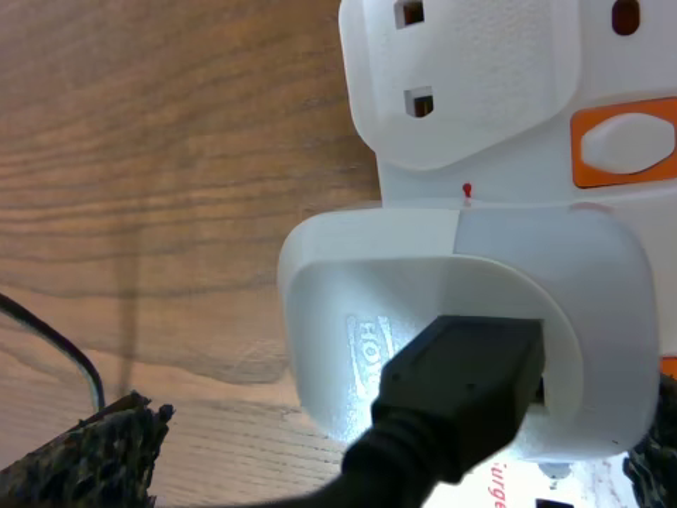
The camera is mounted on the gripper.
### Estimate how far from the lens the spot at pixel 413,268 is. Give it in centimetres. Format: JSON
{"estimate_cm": 7.4}

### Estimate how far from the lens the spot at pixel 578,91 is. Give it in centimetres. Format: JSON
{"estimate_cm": 8.3}

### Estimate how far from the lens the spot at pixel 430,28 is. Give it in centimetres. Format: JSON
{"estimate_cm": 9.2}

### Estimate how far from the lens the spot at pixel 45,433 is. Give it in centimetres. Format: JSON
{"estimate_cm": 25.9}

